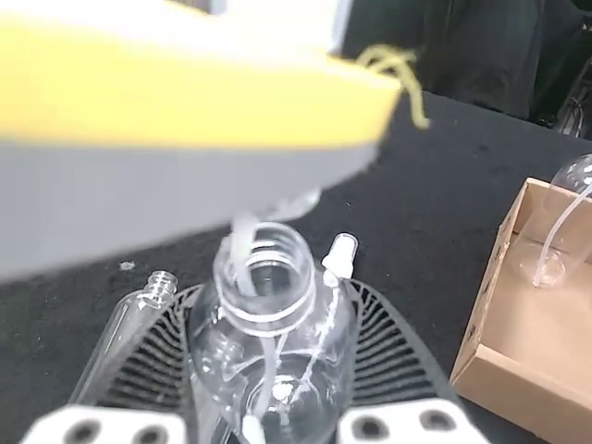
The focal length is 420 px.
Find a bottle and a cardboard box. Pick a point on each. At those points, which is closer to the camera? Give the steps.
Bottle: at (272, 351), depth ≈ 10.3 cm
Cardboard box: at (539, 349), depth ≈ 25.9 cm
Depths: 10.3 < 25.9
Closer to the camera: bottle
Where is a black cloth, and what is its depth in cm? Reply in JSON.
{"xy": [424, 212], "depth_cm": 32.5}
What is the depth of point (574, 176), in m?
0.260
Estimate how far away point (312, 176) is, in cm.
10.4
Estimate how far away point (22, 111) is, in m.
0.065
